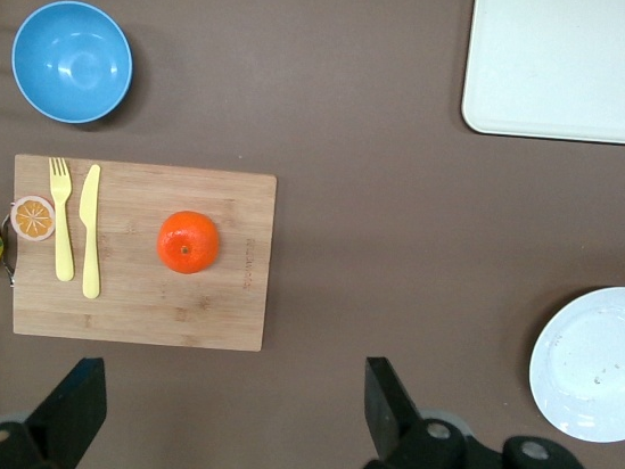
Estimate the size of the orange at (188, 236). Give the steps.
Actual span ≈ 7.5 cm
Edges: (188, 211), (188, 273)
Apparent span = 273 - 211 = 62 px
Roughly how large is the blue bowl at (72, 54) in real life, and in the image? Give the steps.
Actual span ≈ 13.6 cm
Edges: (72, 1), (72, 122)
Apparent span = 122 - 1 = 121 px
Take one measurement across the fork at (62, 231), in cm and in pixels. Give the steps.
Actual span ≈ 15.7 cm
Edges: (59, 158), (64, 280)
Apparent span = √((64 - 59)² + (280 - 158)²) = 122 px
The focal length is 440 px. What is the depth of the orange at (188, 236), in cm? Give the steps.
Depth = focal length × actual span / apparent span = 440 × 7.5 / 62 = 53.2 cm
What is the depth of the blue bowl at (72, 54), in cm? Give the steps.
Depth = focal length × actual span / apparent span = 440 × 13.6 / 121 = 49.5 cm
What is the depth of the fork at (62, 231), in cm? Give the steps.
Depth = focal length × actual span / apparent span = 440 × 15.7 / 122 = 56.6 cm
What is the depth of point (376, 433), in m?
0.14
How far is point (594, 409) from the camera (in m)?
0.62
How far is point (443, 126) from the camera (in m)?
0.57
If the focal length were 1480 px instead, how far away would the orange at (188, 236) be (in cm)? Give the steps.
Depth = focal length × actual span / apparent span = 1480 × 7.5 / 62 = 179.0 cm
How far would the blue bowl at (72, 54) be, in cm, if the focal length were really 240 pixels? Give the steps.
Depth = focal length × actual span / apparent span = 240 × 13.6 / 121 = 27.0 cm
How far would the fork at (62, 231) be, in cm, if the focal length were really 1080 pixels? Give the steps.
Depth = focal length × actual span / apparent span = 1080 × 15.7 / 122 = 139.0 cm
